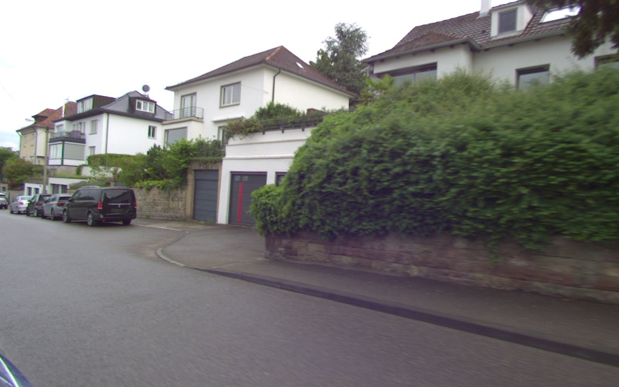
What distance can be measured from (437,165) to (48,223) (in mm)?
22203

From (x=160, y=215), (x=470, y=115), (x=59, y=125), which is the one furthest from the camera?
(x=59, y=125)

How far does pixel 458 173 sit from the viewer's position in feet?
17.6

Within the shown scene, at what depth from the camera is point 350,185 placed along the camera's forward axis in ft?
22.1

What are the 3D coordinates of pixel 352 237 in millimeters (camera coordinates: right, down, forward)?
(775, 765, 6930)

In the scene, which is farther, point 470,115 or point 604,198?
point 470,115

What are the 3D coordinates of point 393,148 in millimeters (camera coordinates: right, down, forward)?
(1328, -703, 6068)

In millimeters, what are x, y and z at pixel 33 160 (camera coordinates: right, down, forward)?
(-45901, -5453, 64651)

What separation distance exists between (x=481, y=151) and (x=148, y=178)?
83.0ft

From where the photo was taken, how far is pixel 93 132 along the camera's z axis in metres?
48.1

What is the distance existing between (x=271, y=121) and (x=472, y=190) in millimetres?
16080

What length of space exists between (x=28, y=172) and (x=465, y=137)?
6278 cm

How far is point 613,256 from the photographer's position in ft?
14.6

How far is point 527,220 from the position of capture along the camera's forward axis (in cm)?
498

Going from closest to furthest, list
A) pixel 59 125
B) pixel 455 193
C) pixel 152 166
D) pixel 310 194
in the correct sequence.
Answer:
1. pixel 455 193
2. pixel 310 194
3. pixel 152 166
4. pixel 59 125

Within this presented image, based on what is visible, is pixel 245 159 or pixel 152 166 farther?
pixel 152 166

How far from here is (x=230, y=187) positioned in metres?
18.8

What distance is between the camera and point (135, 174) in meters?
27.5

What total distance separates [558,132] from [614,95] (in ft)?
3.42

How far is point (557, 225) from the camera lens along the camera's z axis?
4842 millimetres

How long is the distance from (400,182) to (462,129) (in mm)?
1189

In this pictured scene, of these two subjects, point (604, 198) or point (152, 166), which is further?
point (152, 166)

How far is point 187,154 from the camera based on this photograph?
21.5 meters
